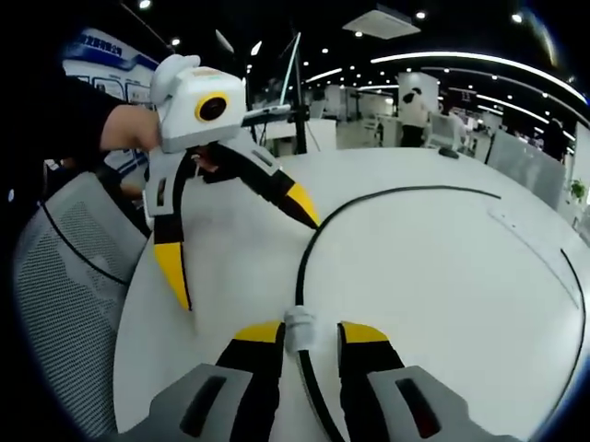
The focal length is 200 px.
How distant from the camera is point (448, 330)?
11.0cm

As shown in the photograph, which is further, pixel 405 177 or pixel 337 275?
pixel 405 177

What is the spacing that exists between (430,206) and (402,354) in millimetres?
250

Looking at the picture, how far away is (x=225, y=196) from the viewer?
1.125 ft

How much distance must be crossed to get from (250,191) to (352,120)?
5240 millimetres

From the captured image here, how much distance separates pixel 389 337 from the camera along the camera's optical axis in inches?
4.68

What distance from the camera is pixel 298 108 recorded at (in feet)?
1.83

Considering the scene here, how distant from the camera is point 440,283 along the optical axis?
15.1cm

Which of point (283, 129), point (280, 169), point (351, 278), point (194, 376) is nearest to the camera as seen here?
point (194, 376)

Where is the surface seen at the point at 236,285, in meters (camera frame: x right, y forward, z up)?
(-0.062, 0.172, -0.054)

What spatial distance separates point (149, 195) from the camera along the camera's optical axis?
0.12 meters

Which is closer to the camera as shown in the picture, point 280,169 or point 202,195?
point 280,169

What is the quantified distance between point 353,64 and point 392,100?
1.43 m

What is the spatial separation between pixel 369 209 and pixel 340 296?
0.16 metres

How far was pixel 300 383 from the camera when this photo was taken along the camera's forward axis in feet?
0.32

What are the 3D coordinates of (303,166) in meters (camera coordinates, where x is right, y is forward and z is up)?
(0.004, 0.457, 0.150)

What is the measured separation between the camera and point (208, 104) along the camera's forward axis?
0.368 feet

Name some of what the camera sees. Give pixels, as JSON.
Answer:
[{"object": "cable gland", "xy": [300, 330]}]
